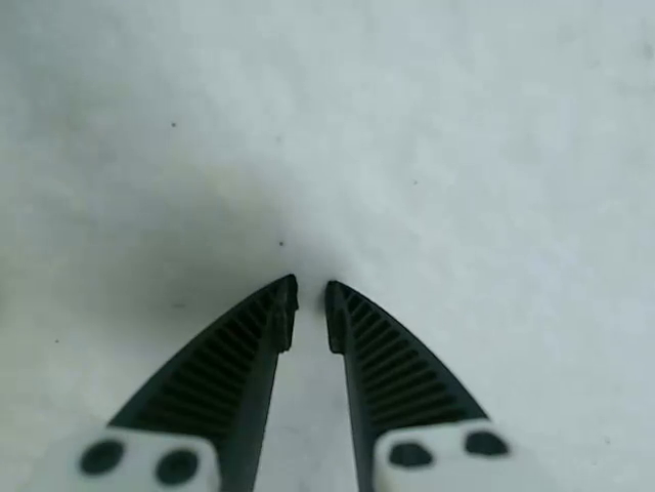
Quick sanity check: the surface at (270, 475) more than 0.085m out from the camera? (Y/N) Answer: Y
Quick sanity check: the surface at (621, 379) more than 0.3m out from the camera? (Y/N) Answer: N
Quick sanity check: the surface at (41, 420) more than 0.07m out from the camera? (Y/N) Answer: Y
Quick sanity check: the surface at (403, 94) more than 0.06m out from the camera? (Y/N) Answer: Y
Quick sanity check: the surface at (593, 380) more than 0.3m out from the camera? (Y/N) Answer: N
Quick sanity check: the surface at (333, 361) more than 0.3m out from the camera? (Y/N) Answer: N
